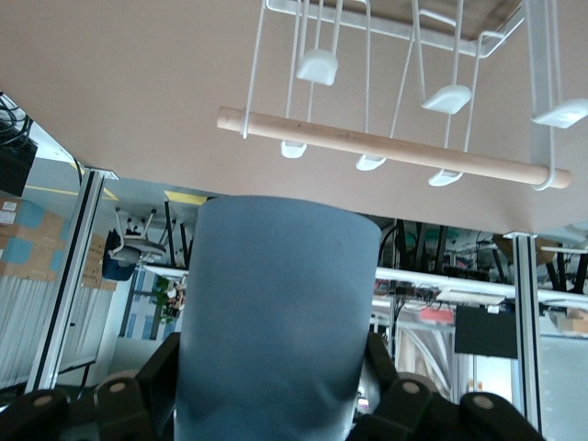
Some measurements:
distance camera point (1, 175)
around 69.1 cm
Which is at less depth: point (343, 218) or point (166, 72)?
point (343, 218)
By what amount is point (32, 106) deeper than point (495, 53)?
around 21.5 cm
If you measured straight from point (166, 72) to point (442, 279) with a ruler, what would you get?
around 196.5 cm
